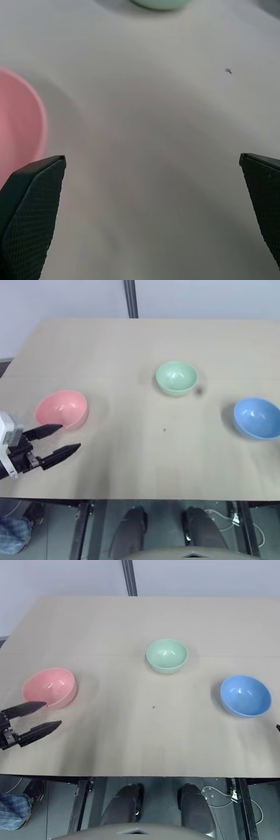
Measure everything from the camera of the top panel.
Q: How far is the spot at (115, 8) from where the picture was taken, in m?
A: Depth: 0.355 m.
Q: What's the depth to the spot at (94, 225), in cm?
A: That's 18.0 cm.
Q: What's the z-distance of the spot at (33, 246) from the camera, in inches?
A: 2.7 in, roughly.
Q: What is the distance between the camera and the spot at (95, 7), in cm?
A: About 35.0 cm.
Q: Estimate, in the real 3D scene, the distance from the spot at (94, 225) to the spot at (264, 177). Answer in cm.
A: Straight line: 12.7 cm.
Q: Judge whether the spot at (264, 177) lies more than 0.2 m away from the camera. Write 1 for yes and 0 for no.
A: 0
